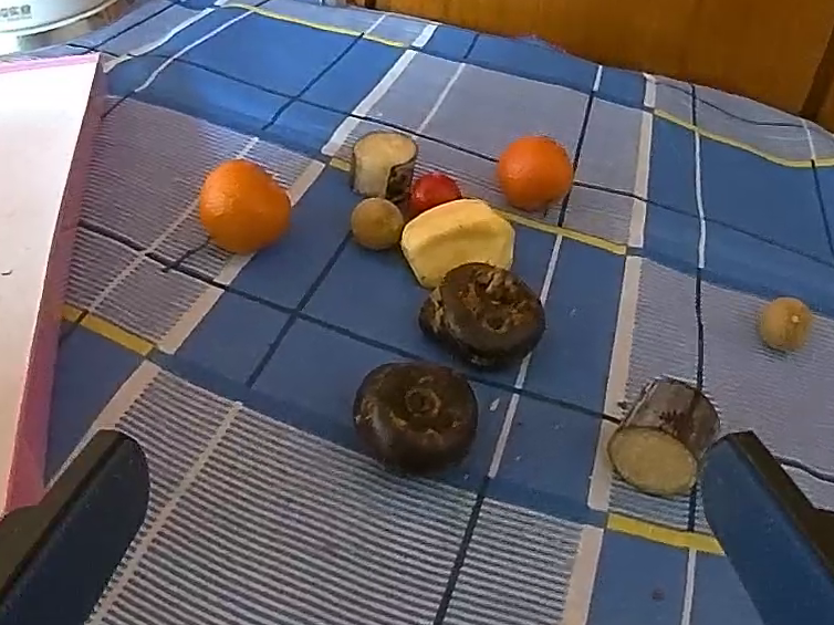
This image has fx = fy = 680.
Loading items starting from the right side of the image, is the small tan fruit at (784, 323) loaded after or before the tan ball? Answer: before
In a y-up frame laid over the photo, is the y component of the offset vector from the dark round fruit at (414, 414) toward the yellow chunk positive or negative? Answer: positive
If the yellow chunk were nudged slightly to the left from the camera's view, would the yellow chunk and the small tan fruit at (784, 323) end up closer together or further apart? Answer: further apart
